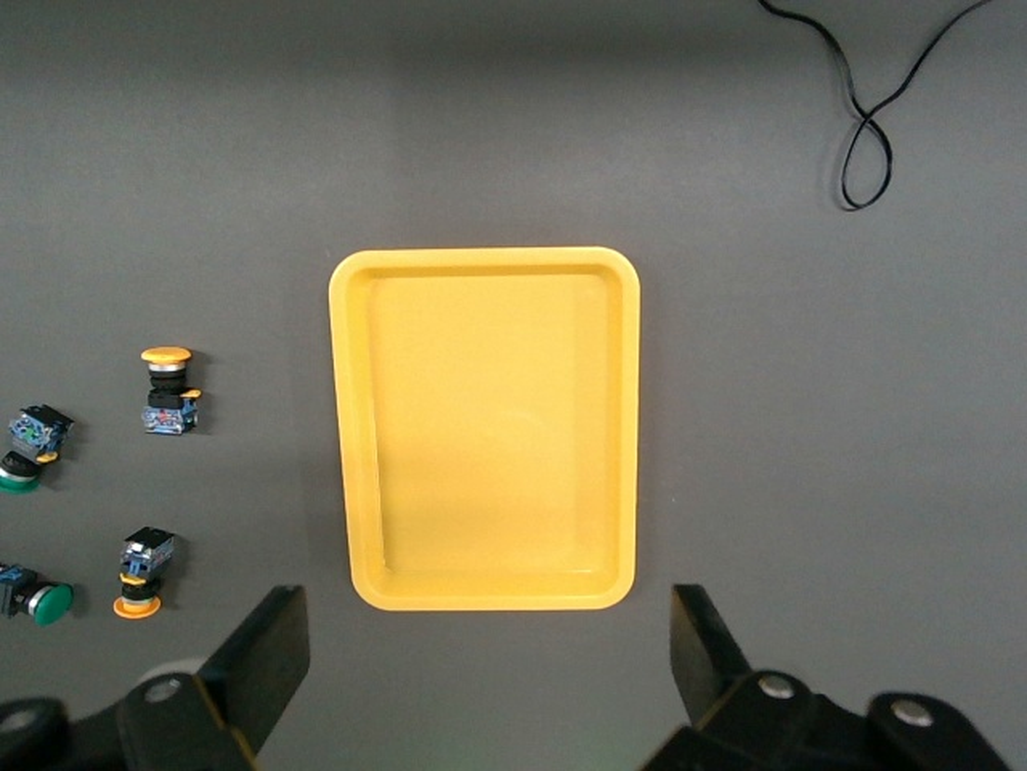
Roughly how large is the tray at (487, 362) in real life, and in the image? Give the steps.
True size ≈ 33.4 cm
Edges: (484, 249), (484, 609)
Apparent size = 609 − 249 = 360 px
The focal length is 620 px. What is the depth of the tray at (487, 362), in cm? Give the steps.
Depth = focal length × true size ÷ apparent size = 620 × 33.4 ÷ 360 = 57.5 cm
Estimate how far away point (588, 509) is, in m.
0.593
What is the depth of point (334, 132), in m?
0.534
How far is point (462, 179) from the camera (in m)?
0.538
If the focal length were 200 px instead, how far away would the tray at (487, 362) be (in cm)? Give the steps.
Depth = focal length × true size ÷ apparent size = 200 × 33.4 ÷ 360 = 18.6 cm
